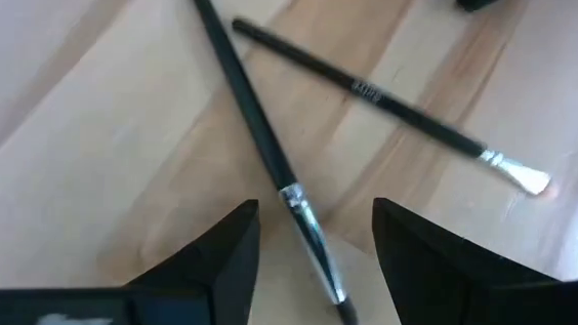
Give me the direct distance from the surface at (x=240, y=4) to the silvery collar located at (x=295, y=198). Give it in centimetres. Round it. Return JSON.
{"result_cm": 8}
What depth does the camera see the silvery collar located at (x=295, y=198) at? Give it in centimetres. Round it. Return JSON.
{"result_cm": 12}
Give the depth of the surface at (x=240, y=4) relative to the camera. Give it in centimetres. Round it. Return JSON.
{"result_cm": 13}
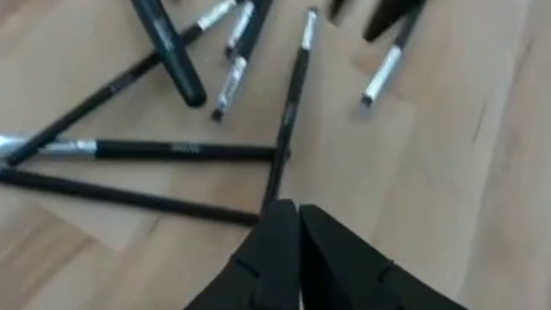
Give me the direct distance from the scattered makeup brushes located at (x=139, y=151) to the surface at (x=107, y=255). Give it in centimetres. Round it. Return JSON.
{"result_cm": 4}
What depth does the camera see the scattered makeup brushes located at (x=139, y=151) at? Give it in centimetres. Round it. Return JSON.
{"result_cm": 19}
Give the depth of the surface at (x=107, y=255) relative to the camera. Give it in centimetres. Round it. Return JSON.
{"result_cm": 17}
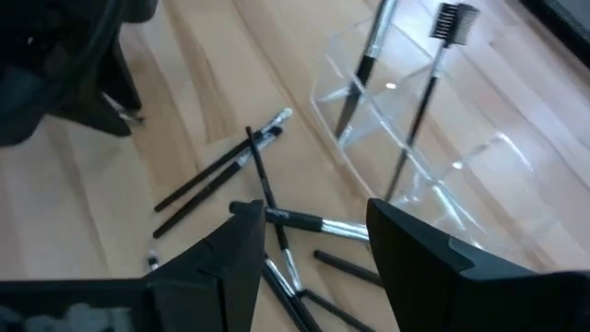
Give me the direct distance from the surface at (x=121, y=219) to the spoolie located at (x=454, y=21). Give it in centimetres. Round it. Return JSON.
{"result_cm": 27}
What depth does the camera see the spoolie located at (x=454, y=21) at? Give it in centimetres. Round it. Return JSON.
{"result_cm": 20}
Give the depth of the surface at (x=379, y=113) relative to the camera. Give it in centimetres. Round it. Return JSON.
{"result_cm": 29}
